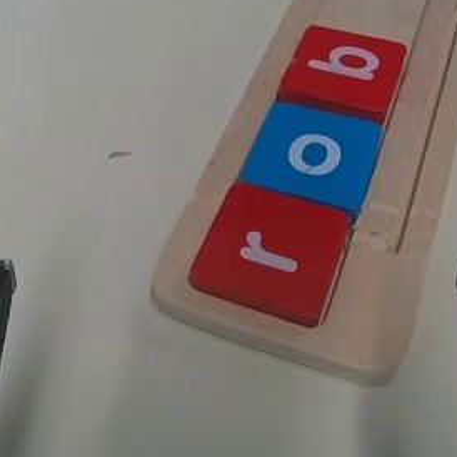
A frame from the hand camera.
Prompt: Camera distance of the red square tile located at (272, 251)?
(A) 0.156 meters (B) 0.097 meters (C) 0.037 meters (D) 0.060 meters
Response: (A) 0.156 meters

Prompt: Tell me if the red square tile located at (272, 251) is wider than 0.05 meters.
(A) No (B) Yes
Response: (A) No

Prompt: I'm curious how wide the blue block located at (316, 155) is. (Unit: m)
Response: 0.031 meters

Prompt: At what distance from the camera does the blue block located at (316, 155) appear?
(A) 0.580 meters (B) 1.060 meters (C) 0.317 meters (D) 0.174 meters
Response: (D) 0.174 meters

